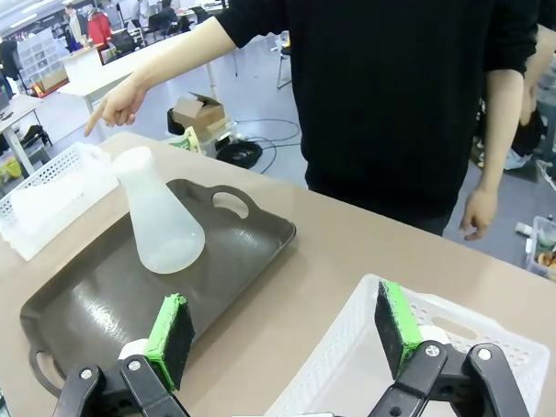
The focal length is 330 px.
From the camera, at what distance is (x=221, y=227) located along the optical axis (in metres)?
0.521

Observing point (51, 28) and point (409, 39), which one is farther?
point (51, 28)

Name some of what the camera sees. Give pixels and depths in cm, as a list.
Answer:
- dark brown tray (92, 305): 43.1 cm

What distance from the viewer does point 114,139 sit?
2.855 feet

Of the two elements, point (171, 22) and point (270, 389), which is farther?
point (171, 22)

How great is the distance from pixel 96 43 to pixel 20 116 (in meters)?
3.435

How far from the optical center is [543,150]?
1673mm

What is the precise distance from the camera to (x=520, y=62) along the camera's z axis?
38.2cm

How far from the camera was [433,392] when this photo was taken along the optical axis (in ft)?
0.290

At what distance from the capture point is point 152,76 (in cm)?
55.7

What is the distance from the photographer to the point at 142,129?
303.0 cm

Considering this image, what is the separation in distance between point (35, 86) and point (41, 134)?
2.705 metres

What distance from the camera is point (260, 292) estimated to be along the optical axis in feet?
1.385

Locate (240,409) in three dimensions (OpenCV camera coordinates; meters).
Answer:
(-0.040, 0.212, 0.307)

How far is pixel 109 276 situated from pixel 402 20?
57.0 cm

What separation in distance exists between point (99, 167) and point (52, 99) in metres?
5.921

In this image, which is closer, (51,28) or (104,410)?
(104,410)

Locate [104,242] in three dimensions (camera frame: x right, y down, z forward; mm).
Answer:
(-291, 54, 505)
